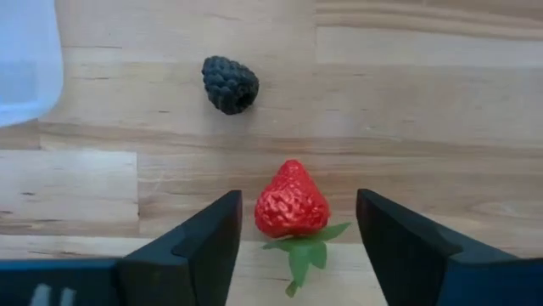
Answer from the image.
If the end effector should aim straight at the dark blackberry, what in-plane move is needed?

Left 1.2 inches, up 1.7 inches.

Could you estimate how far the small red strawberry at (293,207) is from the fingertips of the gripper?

Roughly 0.2 inches.

